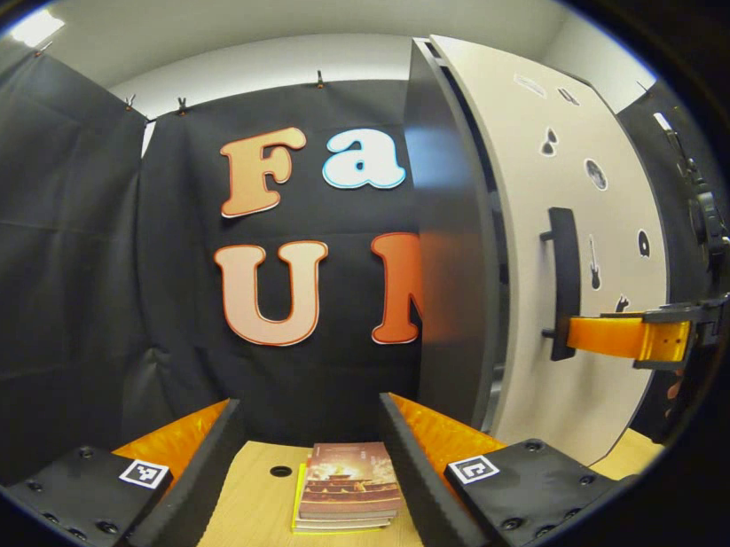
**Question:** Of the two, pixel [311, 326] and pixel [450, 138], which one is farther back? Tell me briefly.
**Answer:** Looks like pixel [311, 326].

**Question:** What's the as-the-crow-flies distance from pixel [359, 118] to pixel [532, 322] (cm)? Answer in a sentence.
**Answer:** It's about 80.6 centimeters.

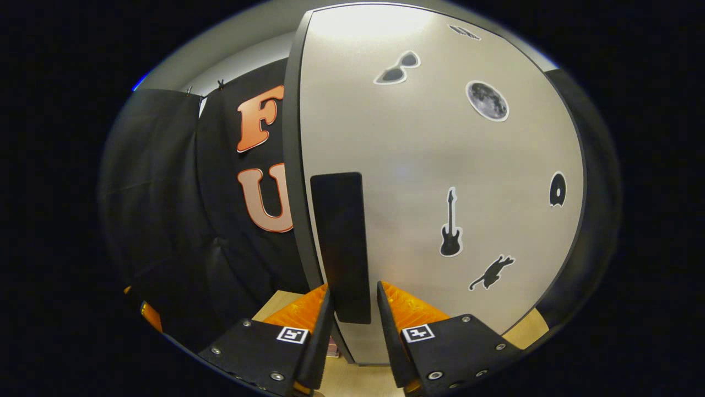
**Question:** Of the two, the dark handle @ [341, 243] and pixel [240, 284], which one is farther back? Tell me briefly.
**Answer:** Looks like pixel [240, 284].

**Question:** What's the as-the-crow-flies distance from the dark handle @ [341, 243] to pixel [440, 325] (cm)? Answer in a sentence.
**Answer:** It's about 8.4 centimeters.

